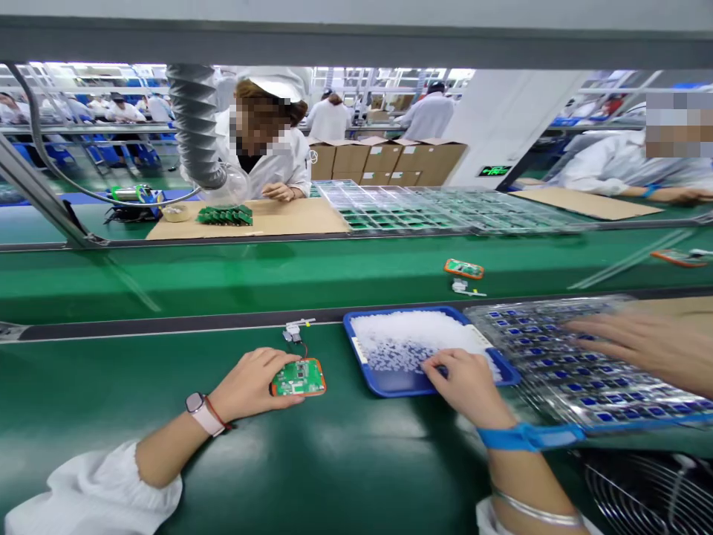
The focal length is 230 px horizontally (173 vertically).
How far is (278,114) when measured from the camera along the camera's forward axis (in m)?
0.667

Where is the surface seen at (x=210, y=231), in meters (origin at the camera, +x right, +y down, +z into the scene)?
(-0.434, -0.147, 0.611)

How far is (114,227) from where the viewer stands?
582 millimetres

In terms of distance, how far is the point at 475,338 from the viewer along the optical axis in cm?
47.7

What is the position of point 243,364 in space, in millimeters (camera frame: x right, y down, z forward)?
(-157, 186, 301)

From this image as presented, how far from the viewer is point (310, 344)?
41.3 centimetres

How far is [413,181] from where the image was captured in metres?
3.080

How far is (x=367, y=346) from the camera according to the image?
0.417 m

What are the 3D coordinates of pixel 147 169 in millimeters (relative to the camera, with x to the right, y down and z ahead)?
(-3653, -2381, 3231)

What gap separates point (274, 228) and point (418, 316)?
19.37 inches

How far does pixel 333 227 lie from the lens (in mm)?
736

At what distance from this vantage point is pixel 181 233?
22.31 inches

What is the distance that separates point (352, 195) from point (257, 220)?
0.473m

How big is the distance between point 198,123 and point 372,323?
57.9 cm

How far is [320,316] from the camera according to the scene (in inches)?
17.08

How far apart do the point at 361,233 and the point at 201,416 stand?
675 mm

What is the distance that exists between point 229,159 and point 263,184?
166 mm
